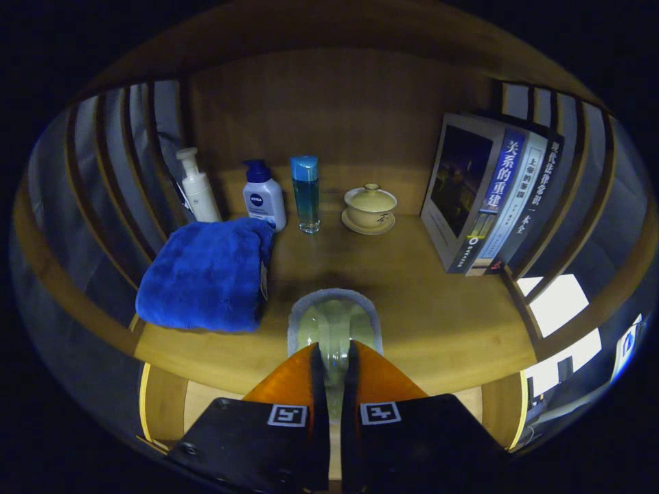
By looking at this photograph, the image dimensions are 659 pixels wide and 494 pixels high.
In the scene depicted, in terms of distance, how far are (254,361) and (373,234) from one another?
296 mm

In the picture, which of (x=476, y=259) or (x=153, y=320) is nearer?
(x=153, y=320)

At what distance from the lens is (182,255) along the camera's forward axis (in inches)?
10.17

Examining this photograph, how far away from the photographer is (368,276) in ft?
1.03

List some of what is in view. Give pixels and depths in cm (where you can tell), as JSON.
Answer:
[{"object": "clear glass cup", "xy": [334, 321]}, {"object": "clear blue-capped bottle", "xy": [305, 194]}, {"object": "wooden countertop", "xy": [438, 322], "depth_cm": 24.6}, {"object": "white pump bottle", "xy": [197, 186], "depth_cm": 31.2}, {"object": "saucer", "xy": [369, 231], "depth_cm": 37.2}, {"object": "pulled-out drawer", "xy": [164, 408]}]

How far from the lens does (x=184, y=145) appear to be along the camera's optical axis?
0.977ft

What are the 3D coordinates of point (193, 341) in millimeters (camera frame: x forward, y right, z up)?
(220, -172, -133)

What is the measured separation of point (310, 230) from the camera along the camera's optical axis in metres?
0.39

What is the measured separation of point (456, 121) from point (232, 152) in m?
0.38

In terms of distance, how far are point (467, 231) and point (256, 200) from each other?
0.32 meters

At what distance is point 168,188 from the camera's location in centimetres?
28.5

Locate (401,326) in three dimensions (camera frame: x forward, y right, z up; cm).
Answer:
(24.7, 8.8, -11.0)

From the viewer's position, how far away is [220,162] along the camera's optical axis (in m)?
0.36

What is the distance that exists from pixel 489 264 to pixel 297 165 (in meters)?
0.34

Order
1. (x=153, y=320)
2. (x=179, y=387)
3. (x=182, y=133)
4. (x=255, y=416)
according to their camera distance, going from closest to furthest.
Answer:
1. (x=255, y=416)
2. (x=153, y=320)
3. (x=179, y=387)
4. (x=182, y=133)

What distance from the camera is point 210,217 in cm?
35.8

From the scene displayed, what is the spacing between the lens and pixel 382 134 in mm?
324
